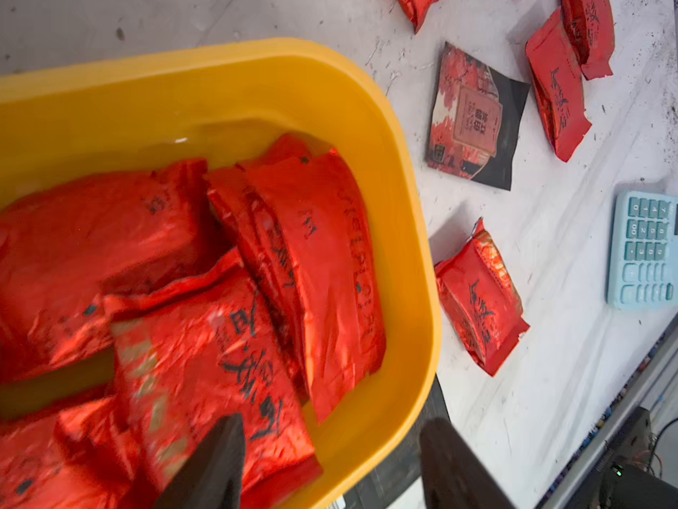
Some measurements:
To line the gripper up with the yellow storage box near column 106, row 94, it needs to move 6.7cm left.
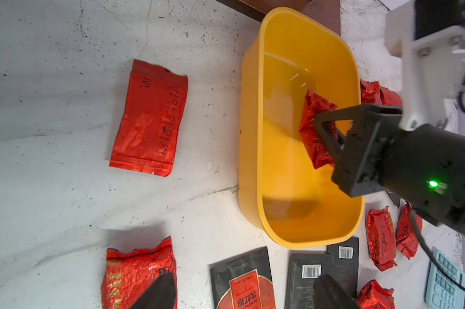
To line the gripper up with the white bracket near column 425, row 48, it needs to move 12.3cm right.
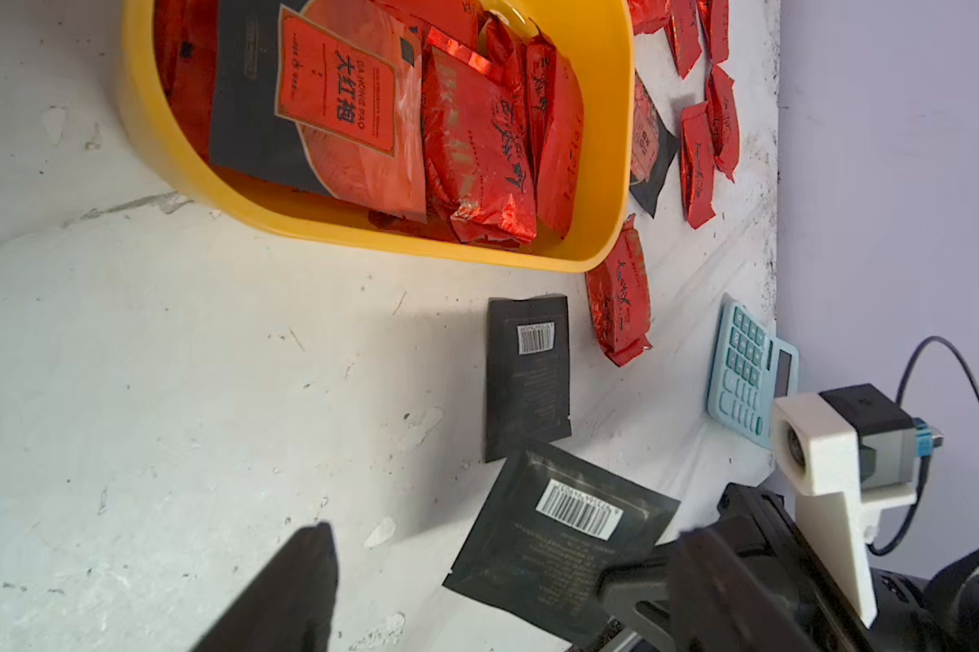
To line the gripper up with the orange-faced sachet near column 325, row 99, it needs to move 6.3cm left.
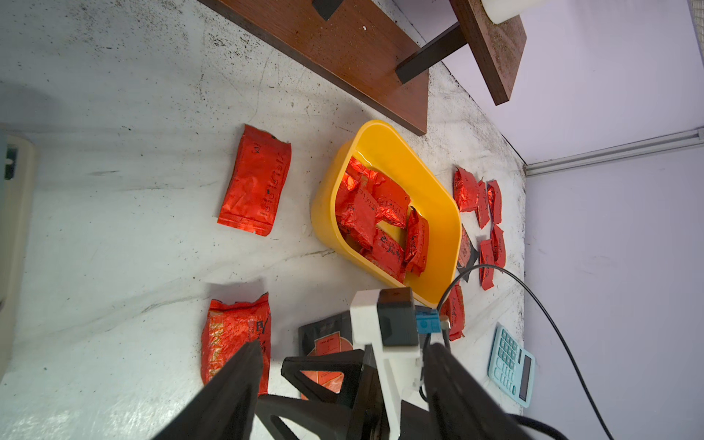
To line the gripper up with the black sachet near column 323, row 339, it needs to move 2.7cm left.
